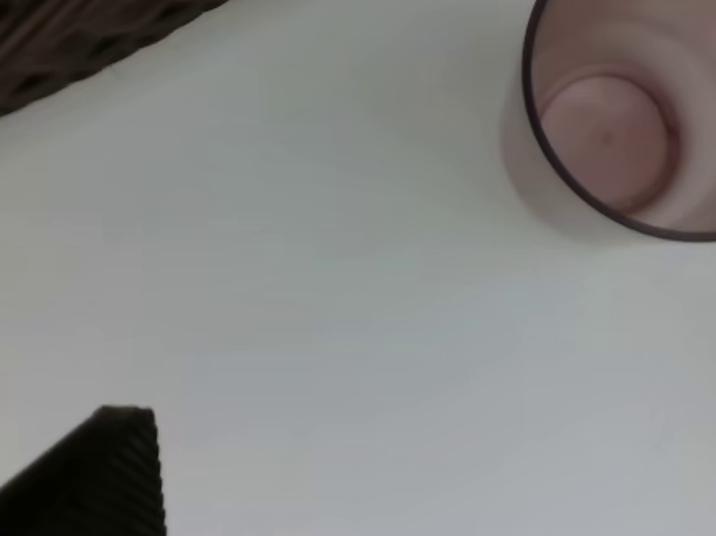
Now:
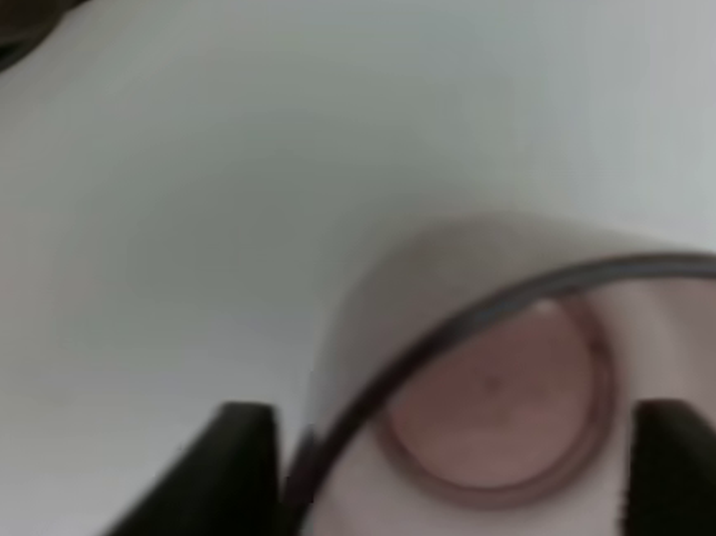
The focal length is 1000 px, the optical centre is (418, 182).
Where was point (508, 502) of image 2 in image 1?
[603, 233]
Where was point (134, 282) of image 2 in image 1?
[399, 69]
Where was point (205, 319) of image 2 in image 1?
[436, 97]
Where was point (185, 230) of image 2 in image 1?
[432, 43]
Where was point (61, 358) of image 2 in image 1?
[352, 106]
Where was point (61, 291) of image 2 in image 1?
[357, 67]
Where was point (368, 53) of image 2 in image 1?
out of view
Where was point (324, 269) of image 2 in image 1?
[509, 79]
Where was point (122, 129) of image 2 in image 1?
out of view
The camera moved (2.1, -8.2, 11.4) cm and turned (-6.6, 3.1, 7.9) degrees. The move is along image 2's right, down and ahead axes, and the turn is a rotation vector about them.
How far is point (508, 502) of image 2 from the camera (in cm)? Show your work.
Same point in image 1: (603, 233)
Lens distortion: small
Without the rotation = (603, 233) rotated by (6.6, -3.1, -7.9) degrees = (545, 96)
Parallax in y = 96 - 502 = -406 px
Pixels from centre = 96 - 182 = -86 px
Depth = (focal length · move down - pixels from centre · move ahead) / parallax = (1000 · (-8.2) - (-86) · 11.4) / (-406) = (-8200 - (-980.4)) / (-406) = -7219.6 / (-406) = 17.8 cm
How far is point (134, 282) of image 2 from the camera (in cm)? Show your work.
Same point in image 1: (399, 69)
Lens distortion: small
Without the rotation = (399, 69) rotated by (6.6, -3.1, -7.9) degrees = (320, -42)
Parallax in y = -42 - 282 = -324 px
Pixels from centre = -42 - 182 = -224 px
Depth = (focal length · move down - pixels from centre · move ahead) / parallax = (1000 · (-8.2) - (-224) · 11.4) / (-324) = (-8200 - (-2553.6)) / (-324) = -5646.4 / (-324) = 17.4 cm
